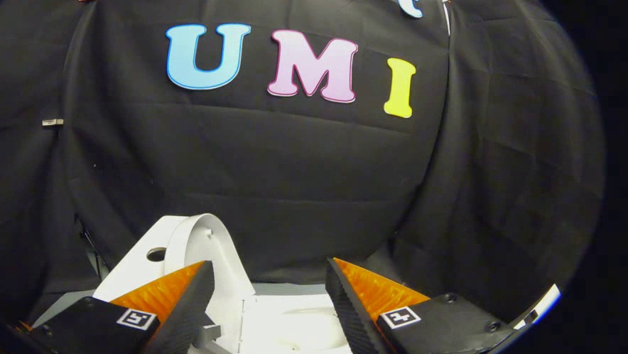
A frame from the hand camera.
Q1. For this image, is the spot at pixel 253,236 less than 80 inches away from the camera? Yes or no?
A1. Yes

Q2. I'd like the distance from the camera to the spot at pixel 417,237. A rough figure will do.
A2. Roughly 46 inches

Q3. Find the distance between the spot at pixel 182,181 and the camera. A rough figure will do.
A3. Roughly 32 inches

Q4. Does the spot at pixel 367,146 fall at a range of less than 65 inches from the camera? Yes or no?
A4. Yes

